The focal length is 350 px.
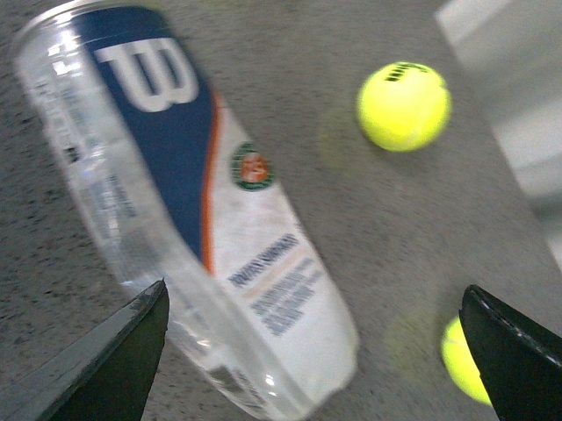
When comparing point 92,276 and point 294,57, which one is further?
point 294,57

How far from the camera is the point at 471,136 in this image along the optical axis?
0.41 m

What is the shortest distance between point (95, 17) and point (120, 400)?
0.17 meters

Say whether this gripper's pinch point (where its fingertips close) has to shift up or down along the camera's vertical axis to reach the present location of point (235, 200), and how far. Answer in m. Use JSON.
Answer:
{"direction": "up", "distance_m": 0.030}

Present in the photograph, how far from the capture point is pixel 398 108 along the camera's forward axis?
0.26 m

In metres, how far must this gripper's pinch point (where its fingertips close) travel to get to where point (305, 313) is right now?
0.09

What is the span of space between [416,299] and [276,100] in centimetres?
20.4

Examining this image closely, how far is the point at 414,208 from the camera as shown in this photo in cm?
32.6

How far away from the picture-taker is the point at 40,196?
19.1 centimetres

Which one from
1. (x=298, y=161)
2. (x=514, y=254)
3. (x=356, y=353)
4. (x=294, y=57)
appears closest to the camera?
(x=356, y=353)

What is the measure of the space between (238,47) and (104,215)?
0.19m

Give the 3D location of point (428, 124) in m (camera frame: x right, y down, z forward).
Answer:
(0.113, -0.069, 0.266)

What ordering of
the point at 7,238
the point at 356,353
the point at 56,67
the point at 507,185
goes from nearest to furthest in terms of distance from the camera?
the point at 56,67 < the point at 7,238 < the point at 356,353 < the point at 507,185

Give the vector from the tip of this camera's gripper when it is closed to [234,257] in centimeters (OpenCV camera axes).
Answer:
(-3.1, -0.1, 7.4)

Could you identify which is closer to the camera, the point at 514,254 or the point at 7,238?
the point at 7,238

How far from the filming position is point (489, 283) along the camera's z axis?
344mm

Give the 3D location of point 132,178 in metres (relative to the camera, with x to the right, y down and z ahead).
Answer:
(-0.068, -0.017, 0.160)

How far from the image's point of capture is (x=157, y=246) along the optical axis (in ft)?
0.53

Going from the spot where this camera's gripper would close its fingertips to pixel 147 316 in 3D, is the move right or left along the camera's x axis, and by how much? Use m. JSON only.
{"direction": "left", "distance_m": 0.041}

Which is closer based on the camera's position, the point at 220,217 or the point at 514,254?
the point at 220,217

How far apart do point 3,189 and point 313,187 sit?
198 mm

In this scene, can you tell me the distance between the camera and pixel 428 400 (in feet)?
0.90

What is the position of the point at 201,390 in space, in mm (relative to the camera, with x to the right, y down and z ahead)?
(-47, 103, 203)

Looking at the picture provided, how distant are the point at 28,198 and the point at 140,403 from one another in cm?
15.5

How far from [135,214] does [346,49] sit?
0.27 m

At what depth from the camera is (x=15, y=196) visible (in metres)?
0.19

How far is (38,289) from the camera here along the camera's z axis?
18.0cm
